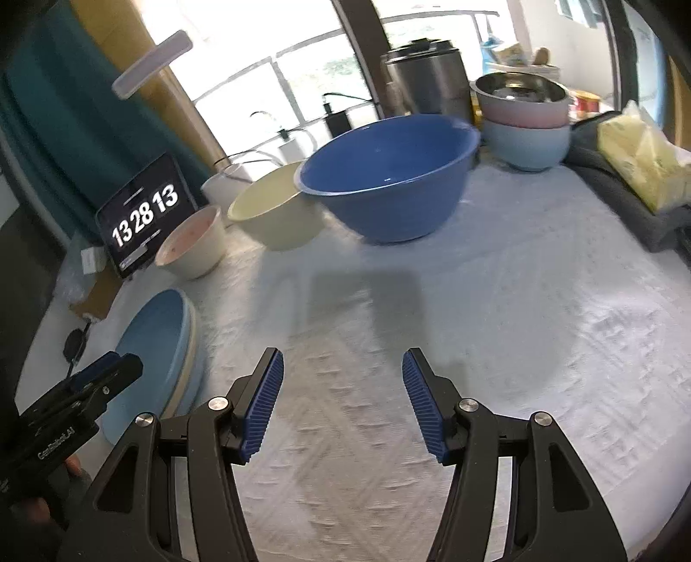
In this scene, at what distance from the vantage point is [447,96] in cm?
21.1

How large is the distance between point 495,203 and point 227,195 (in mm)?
405

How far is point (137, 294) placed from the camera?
1.292 ft

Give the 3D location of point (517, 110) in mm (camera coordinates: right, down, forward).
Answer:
(169, -165, 174)

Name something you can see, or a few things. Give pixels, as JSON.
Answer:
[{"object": "blue bowl", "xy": [389, 182]}]

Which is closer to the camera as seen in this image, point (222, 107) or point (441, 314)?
point (441, 314)

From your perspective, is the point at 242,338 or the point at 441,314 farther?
the point at 242,338

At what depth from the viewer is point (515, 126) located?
19.0 cm

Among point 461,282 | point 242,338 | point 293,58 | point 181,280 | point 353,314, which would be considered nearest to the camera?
point 461,282

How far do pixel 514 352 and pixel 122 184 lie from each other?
69.5cm

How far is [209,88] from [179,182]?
1678mm

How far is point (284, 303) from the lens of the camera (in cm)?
24.8

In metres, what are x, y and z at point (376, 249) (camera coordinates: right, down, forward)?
(0.033, -0.031, 0.250)

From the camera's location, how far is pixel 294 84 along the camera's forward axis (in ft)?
4.801

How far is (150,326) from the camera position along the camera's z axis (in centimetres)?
27.7

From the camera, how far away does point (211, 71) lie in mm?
1280

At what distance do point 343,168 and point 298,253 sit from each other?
10.5cm

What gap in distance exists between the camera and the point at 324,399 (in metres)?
0.171
